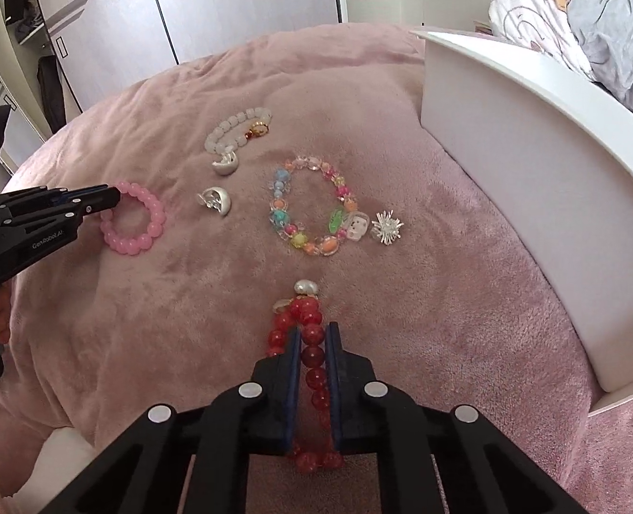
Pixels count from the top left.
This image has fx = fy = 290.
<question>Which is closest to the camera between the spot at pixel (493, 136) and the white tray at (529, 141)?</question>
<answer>The white tray at (529, 141) is closest.</answer>
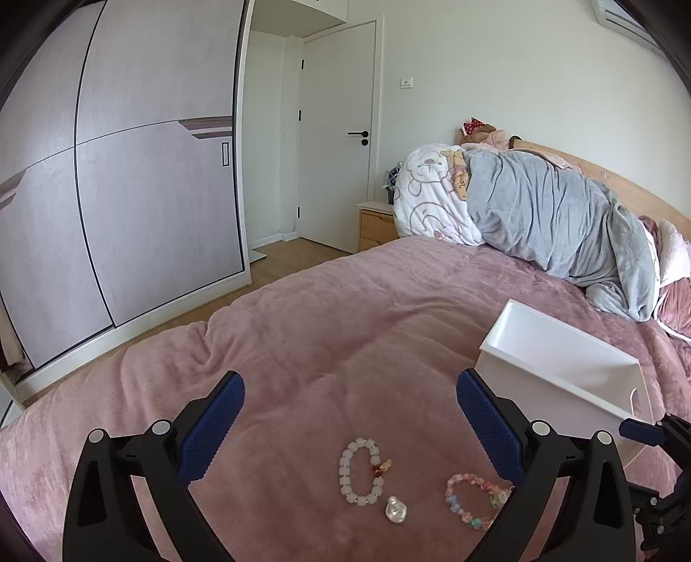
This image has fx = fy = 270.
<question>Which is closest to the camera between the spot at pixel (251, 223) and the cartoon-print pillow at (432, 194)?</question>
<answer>The cartoon-print pillow at (432, 194) is closest.</answer>
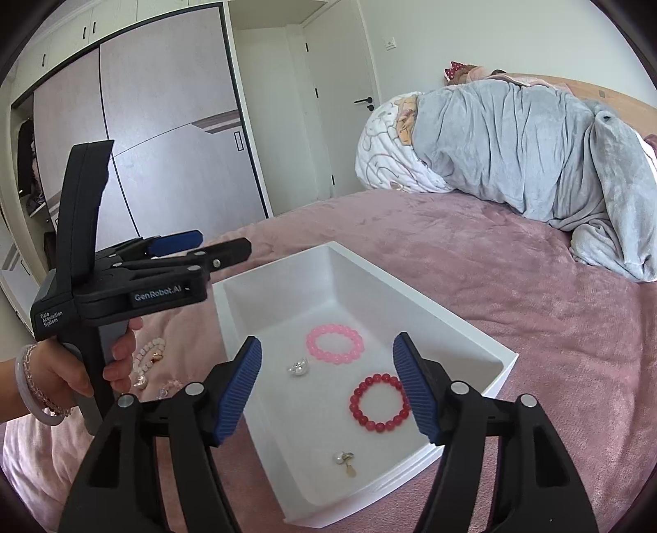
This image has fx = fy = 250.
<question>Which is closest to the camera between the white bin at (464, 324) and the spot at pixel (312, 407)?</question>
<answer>The white bin at (464, 324) is closest.</answer>
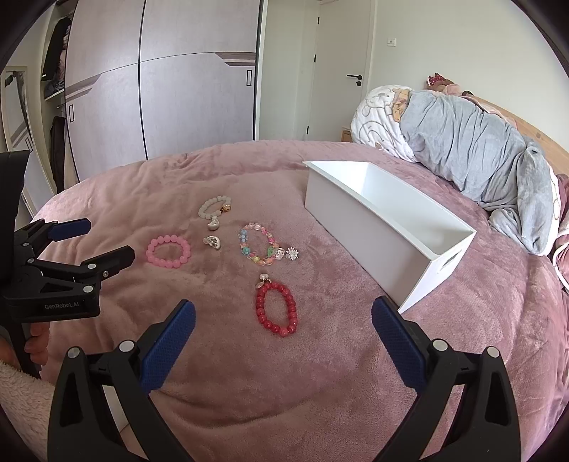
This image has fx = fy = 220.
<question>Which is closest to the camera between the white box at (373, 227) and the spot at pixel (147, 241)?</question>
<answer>The white box at (373, 227) is closest.</answer>
